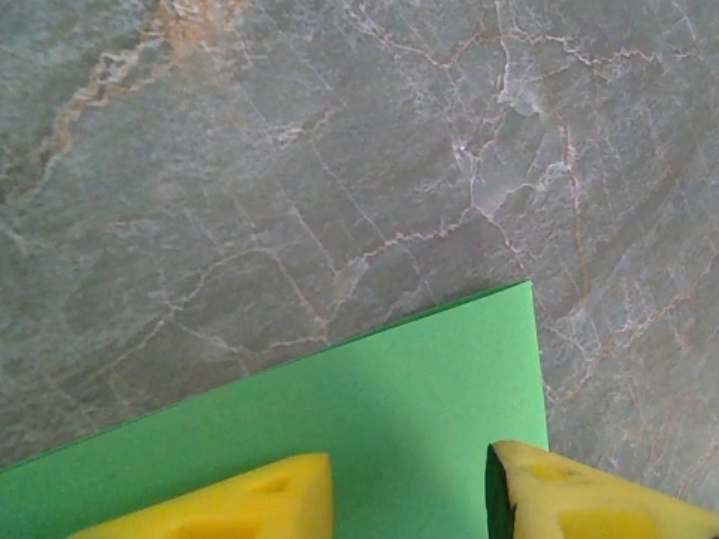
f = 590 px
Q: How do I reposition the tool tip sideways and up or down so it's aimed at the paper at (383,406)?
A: 0.2 inches to the left, 0.2 inches up
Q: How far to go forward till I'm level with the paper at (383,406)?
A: ~0.4 inches
